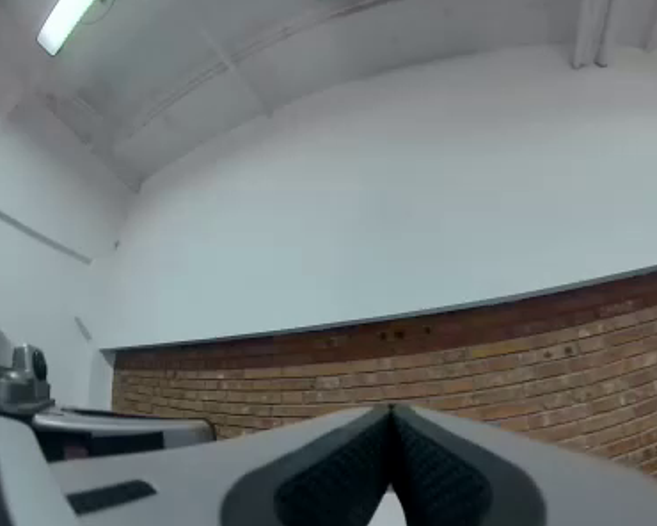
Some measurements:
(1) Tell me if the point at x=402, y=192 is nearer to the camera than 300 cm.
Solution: Yes.
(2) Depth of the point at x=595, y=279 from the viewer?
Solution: 68.0 cm.
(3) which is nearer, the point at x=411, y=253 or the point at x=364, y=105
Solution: The point at x=411, y=253.
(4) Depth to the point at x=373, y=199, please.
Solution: 124.7 cm.
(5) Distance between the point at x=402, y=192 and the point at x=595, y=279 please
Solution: 89.7 cm.
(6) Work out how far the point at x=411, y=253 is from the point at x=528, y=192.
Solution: 57.6 cm.
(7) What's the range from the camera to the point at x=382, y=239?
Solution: 113.8 cm.
